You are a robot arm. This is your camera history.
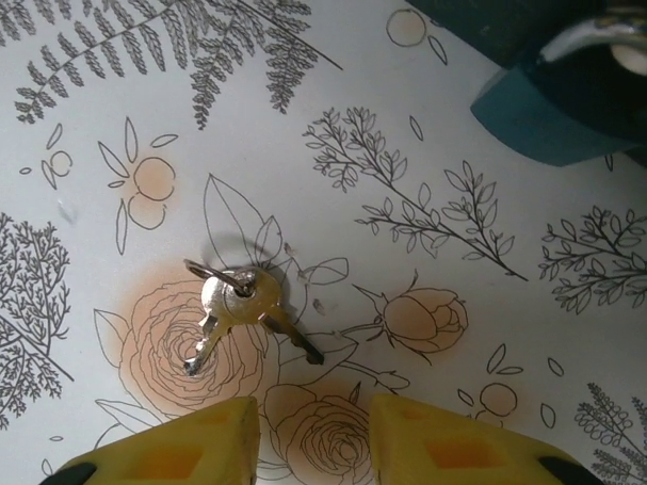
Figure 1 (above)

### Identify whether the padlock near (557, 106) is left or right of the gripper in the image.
right

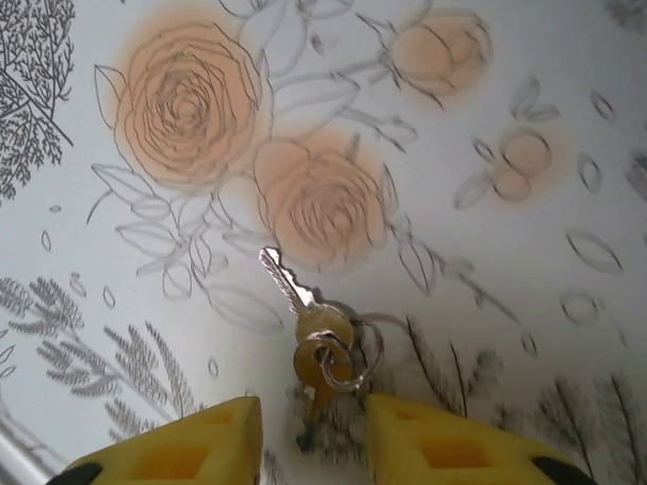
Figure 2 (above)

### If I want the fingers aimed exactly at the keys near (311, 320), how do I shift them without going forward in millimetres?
left 0; up 18

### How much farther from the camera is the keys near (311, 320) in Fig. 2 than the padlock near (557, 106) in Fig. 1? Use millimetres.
29

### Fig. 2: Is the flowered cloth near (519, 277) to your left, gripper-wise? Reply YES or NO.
NO.

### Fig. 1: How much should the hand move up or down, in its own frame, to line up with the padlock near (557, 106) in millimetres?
up 65

